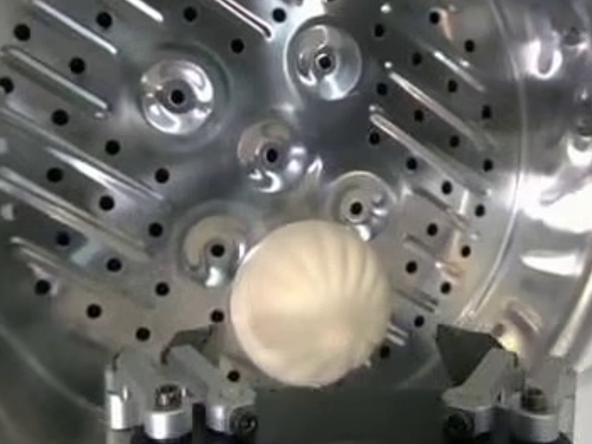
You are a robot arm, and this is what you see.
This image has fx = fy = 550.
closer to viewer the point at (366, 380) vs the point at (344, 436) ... The point at (344, 436).
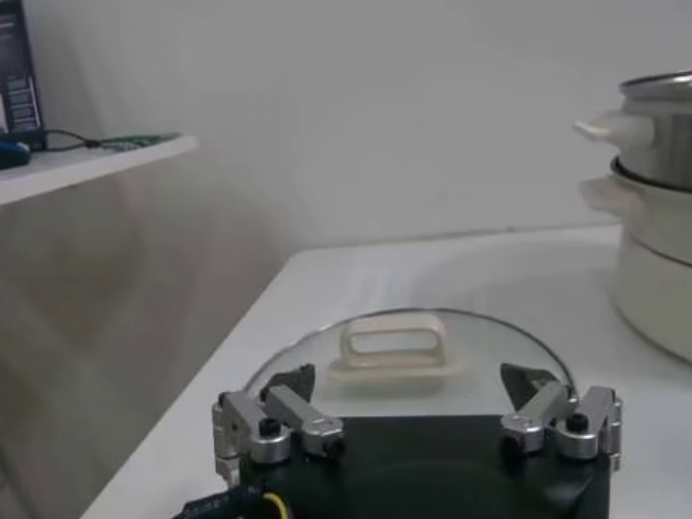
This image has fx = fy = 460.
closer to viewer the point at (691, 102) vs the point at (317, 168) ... The point at (691, 102).
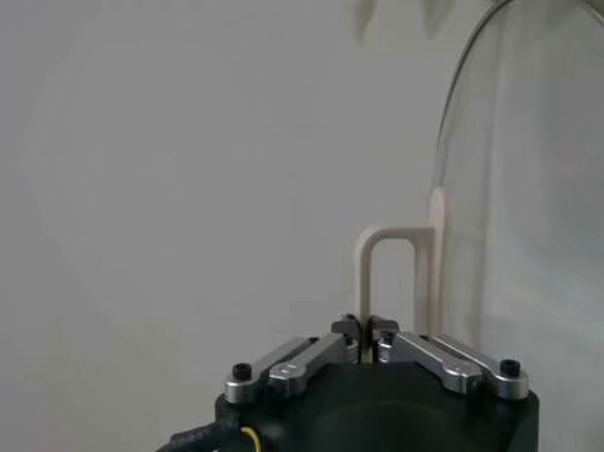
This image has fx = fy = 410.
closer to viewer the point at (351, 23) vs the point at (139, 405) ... The point at (351, 23).
